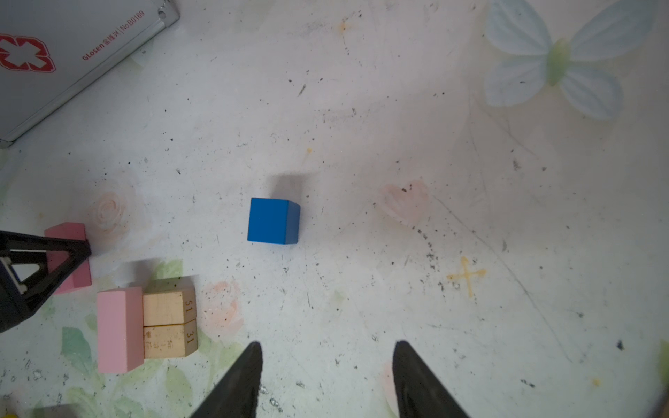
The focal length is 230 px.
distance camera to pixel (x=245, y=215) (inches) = 8.0
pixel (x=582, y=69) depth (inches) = 6.4
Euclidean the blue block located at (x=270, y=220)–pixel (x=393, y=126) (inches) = 4.6
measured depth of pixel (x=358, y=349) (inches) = 7.1
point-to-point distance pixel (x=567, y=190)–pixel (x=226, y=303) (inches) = 10.6
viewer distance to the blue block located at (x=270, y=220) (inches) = 6.6
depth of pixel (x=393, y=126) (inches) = 7.3
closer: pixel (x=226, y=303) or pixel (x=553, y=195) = pixel (x=553, y=195)
